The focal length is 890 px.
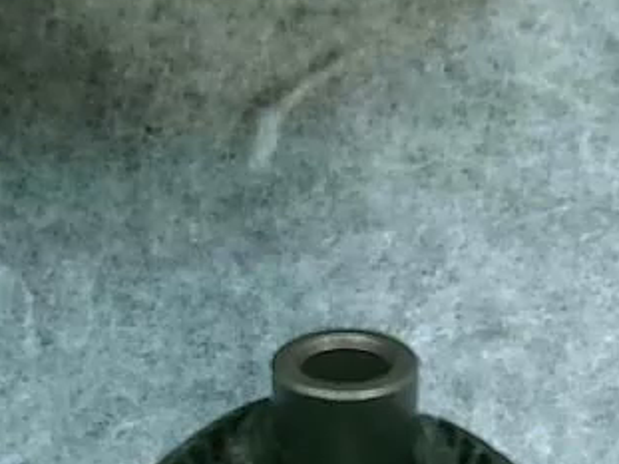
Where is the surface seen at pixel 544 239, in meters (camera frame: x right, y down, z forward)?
(0.040, 0.001, 0.149)

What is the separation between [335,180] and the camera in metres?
0.16

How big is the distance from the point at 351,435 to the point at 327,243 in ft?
0.17

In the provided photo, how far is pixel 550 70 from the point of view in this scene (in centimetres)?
15.1

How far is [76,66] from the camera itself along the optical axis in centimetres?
16.7

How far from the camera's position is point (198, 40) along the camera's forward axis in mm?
163

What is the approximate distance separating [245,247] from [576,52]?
2.60 inches

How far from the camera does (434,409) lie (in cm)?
15.1

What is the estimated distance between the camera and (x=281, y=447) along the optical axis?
0.374 ft

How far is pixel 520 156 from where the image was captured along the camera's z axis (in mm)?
151

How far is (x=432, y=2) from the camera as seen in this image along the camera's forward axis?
15.5cm

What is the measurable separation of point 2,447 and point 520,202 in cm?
10.1

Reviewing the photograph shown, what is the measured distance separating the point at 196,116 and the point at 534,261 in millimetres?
64

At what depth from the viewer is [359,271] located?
155 millimetres

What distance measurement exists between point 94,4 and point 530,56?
0.255 ft

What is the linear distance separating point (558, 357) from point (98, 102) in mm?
92

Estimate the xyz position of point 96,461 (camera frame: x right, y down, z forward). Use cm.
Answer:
(-3.7, 4.0, 16.2)

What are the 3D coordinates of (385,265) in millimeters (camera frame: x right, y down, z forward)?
(13, 6, 154)
